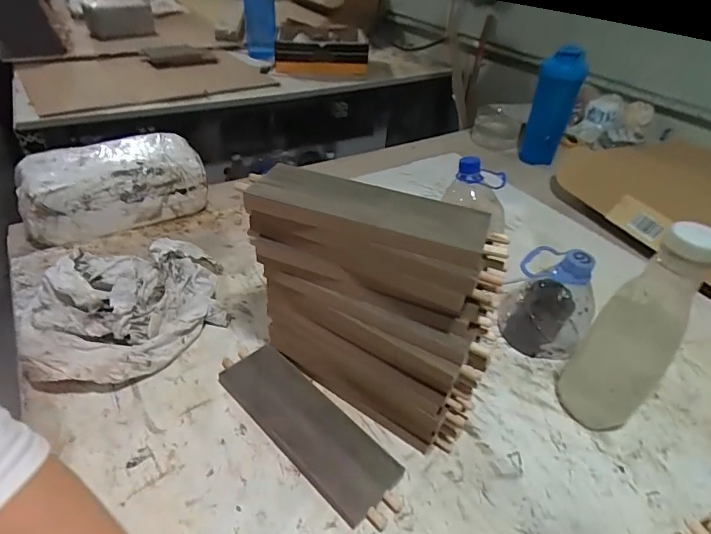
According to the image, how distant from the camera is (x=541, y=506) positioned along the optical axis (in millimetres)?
401

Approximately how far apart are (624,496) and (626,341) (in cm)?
14.7

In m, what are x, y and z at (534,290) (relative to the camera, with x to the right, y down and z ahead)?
(0.212, 0.028, 0.529)

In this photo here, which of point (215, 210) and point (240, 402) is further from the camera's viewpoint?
point (215, 210)

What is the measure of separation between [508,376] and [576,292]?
0.427 ft

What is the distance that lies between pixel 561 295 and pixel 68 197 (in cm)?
67.2

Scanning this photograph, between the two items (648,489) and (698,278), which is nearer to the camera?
(698,278)

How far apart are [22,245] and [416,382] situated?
635 millimetres

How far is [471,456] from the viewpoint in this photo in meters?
0.435

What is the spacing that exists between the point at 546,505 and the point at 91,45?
2.545m

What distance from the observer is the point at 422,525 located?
38.3cm

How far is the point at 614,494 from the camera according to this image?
0.416 m

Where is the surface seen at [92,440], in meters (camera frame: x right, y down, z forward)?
(-0.252, 0.166, 0.429)

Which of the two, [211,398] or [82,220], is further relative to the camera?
[82,220]

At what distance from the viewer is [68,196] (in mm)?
645

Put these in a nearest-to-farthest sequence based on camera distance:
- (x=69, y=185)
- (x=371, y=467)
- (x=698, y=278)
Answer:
(x=698, y=278)
(x=371, y=467)
(x=69, y=185)

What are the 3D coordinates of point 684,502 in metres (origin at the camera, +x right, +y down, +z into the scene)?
(0.302, 0.216, 0.411)

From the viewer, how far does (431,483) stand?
413 millimetres

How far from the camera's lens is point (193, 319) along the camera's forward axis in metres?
0.519

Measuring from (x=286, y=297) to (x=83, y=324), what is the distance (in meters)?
0.226

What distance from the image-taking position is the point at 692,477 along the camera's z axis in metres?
0.431

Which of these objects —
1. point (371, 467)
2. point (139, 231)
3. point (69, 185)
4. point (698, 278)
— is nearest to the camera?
point (698, 278)

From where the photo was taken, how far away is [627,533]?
0.389 meters
